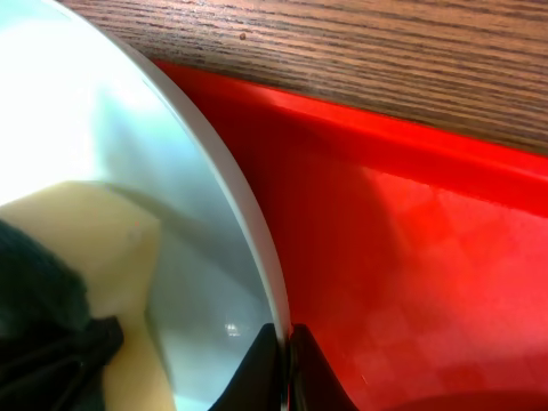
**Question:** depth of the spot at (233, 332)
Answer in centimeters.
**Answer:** Roughly 11.7 cm from the viewpoint.

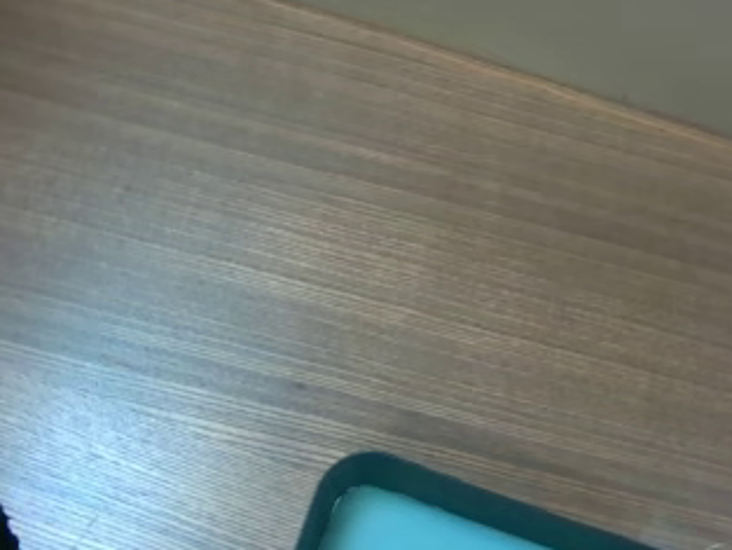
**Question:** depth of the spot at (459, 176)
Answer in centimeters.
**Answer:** Roughly 45.3 cm from the viewpoint.

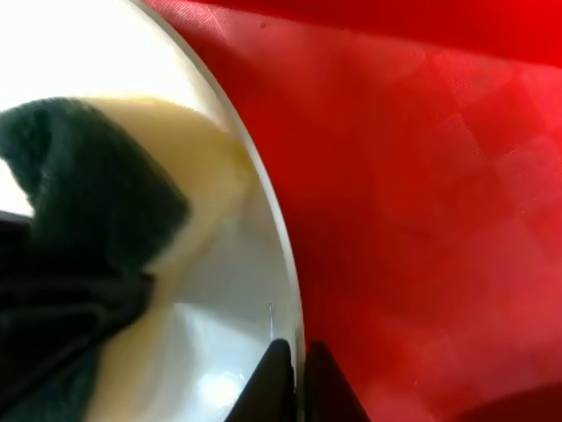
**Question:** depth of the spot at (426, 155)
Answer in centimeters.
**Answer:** Roughly 9.4 cm from the viewpoint.

